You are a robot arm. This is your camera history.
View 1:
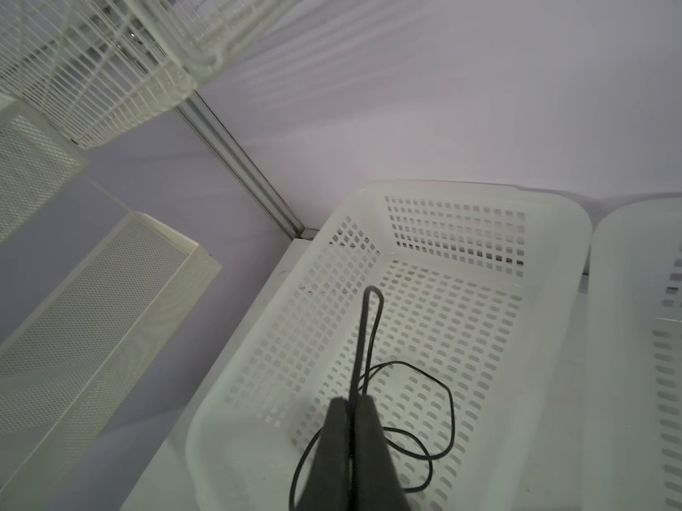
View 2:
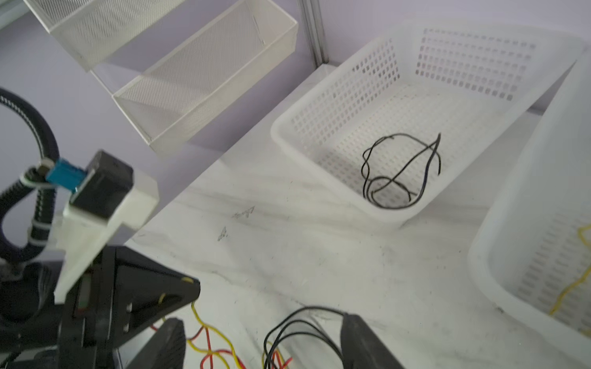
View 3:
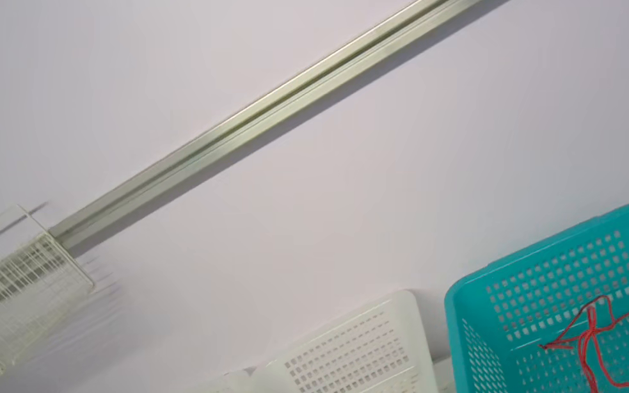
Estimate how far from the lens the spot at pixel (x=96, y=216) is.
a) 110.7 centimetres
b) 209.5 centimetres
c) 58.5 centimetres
c

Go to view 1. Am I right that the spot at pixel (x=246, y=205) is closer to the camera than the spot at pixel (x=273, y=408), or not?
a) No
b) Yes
a

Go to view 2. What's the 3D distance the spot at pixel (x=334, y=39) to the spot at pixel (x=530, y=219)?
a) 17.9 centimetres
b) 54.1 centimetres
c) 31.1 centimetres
b

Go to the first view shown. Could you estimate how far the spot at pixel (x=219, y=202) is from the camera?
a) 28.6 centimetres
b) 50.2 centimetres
b

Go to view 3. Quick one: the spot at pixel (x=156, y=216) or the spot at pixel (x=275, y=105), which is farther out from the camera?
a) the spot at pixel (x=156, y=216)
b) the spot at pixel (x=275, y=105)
a

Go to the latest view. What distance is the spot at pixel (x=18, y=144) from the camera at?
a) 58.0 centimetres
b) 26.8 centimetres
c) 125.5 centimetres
a

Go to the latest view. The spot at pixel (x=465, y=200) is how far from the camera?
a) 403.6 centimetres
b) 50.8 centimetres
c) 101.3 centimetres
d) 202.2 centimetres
b

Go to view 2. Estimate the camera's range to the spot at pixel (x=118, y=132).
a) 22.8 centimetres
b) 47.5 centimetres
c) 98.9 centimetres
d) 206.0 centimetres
b

